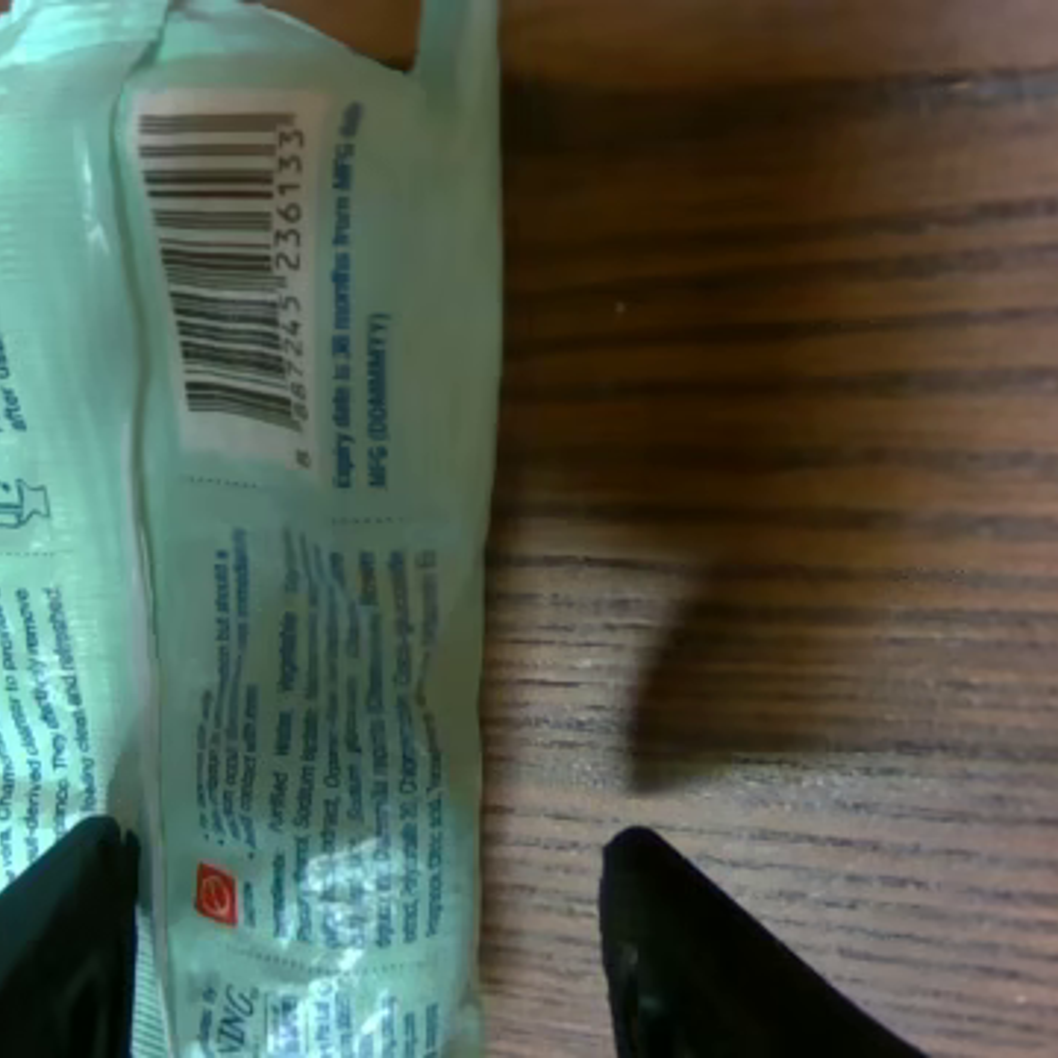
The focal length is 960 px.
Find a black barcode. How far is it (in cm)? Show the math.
Pixel: (221, 160)
Opposite edges: (221, 113), (231, 419)
Size in pixels = sqrt((231 - 221)**2 + (419 - 113)**2) = 306 px
Physical size ~ 2.3 cm
Depth = focal length * physical size / size in pixels = 960 * 2.3 / 306 = 7.2 cm
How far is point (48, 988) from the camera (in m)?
0.070
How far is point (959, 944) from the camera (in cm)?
10.1
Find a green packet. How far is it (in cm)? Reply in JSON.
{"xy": [98, 224], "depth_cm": 7.6}
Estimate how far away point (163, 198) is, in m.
0.073
